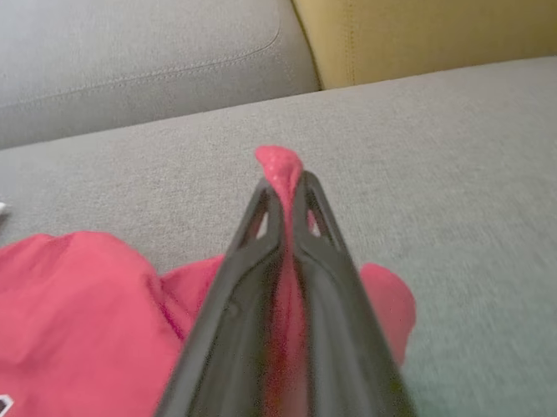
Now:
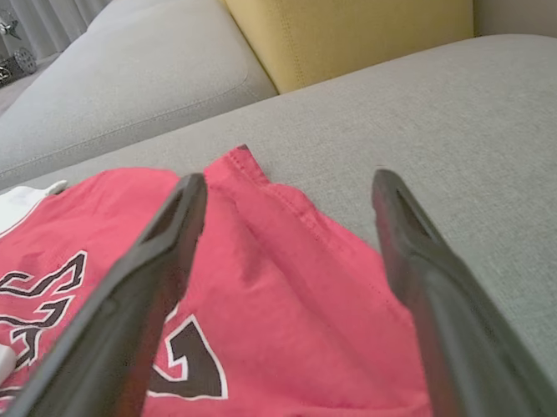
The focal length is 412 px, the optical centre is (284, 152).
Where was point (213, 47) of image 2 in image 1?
out of view
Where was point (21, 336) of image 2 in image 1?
out of view
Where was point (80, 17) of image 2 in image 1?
out of view
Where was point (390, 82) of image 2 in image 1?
[504, 131]
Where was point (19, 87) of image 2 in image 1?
out of view
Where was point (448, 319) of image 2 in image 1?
on the gripper
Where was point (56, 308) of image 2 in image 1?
out of view
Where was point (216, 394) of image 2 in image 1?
out of view
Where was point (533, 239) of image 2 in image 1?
out of view
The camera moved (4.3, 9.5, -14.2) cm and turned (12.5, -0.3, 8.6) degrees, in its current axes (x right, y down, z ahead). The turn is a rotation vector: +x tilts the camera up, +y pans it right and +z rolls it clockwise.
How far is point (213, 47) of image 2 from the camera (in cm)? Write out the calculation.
Same point in image 1: out of view, so can't triangulate
Depth by eye ≈ 80.3 cm
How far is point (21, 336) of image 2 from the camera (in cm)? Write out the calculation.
Same point in image 1: out of view, so can't triangulate
Depth by eye ≈ 22.2 cm
